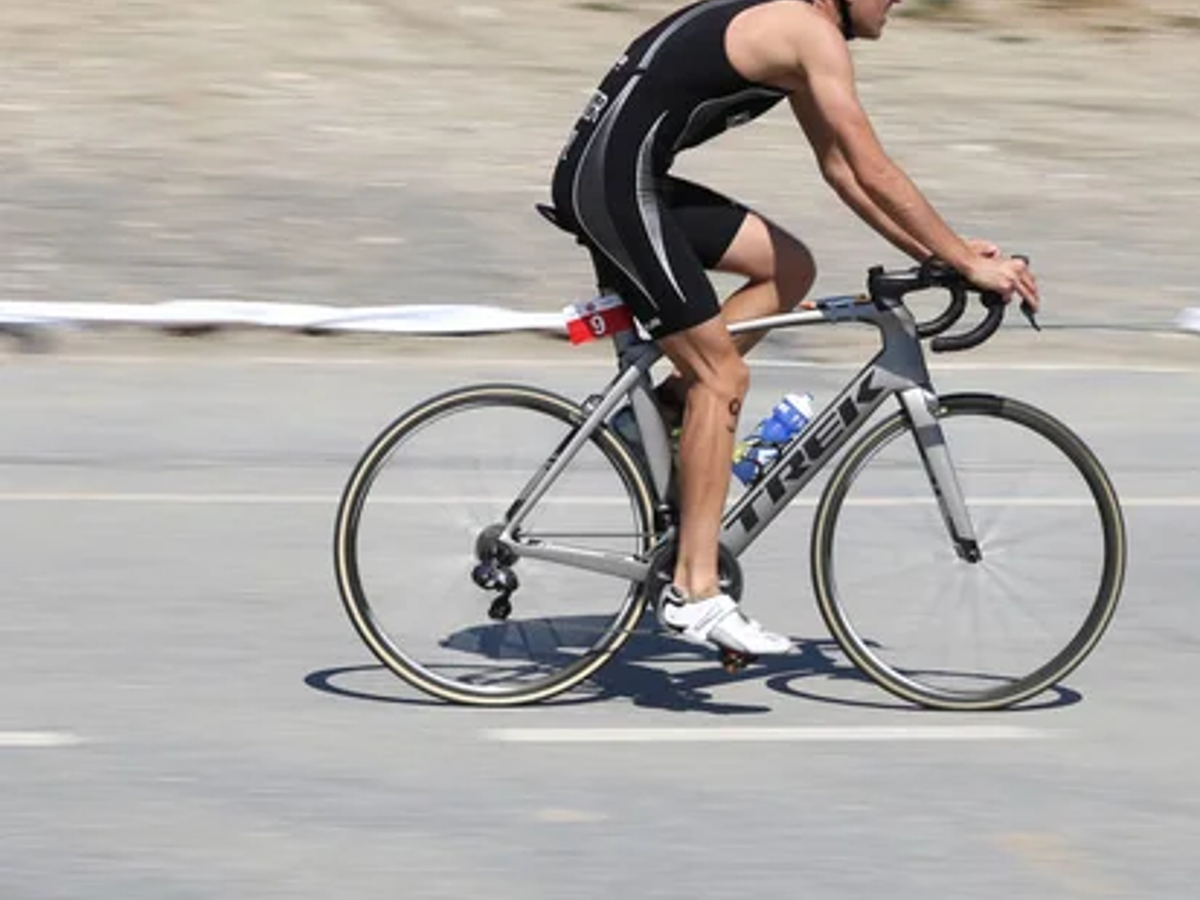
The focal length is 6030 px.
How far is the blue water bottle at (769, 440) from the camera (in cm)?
1393.7
